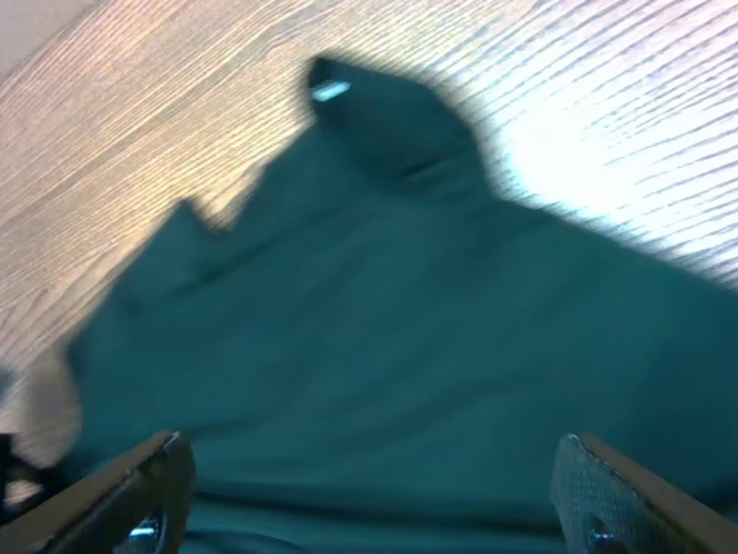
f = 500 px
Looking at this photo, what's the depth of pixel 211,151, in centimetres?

That's 41.4 centimetres.

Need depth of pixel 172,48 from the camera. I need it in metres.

0.446 metres or so.

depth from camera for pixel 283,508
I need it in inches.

It's 13.8 inches away.

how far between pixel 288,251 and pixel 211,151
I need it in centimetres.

Around 11.9 centimetres, point to point.

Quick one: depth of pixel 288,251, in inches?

That's 14.6 inches.

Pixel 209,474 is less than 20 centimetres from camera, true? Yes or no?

no

